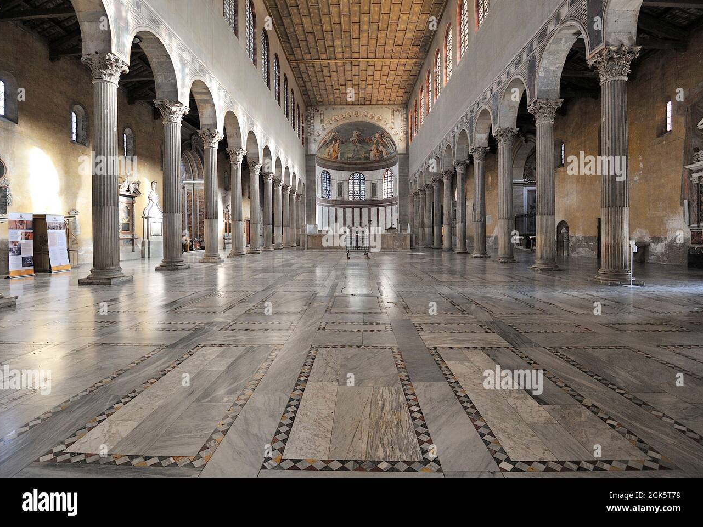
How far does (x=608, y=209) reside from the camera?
9.68 meters

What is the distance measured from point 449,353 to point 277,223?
29.1 m

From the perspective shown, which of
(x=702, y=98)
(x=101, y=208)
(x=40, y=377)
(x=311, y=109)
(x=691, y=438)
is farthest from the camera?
(x=311, y=109)

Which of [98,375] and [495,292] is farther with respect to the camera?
[495,292]

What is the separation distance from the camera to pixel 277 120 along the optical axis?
28.7 metres

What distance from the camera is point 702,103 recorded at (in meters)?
12.8

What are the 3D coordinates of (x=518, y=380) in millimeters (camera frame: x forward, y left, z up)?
(3264, -1315, -923)

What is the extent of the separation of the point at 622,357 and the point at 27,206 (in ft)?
55.7

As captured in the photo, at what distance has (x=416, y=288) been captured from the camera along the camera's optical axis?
352 inches

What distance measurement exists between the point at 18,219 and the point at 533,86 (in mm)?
15413

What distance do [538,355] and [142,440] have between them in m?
3.40

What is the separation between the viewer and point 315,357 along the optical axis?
394 centimetres

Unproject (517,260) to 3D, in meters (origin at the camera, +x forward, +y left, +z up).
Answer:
(17.29, -6.90, 0.14)

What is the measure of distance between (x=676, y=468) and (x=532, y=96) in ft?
42.6

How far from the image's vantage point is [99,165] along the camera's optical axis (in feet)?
31.5

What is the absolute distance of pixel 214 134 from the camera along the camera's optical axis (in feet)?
56.2

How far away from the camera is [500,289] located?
8619 millimetres

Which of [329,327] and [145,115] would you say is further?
[145,115]

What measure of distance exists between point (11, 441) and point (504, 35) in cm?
1747

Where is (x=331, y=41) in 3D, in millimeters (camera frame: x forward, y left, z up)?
(28438, 1389, 15177)

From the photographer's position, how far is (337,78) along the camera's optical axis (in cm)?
3484
